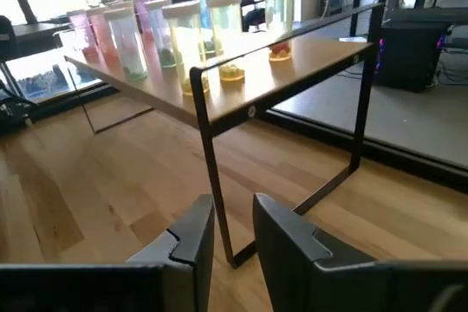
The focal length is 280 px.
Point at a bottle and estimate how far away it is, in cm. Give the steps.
Position in the image: (120, 16)
Edge pixels: (116, 47), (140, 41)
Apparent size = sqrt((140 - 116)^2 + (47 - 41)^2) = 25 px
Physical size: about 2.3 cm
Distance = focal length * physical size / apparent size = 280 * 2.3 / 25 = 25.8 cm
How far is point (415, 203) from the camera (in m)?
0.288
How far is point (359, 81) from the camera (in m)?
2.629
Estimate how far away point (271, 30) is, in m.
0.251
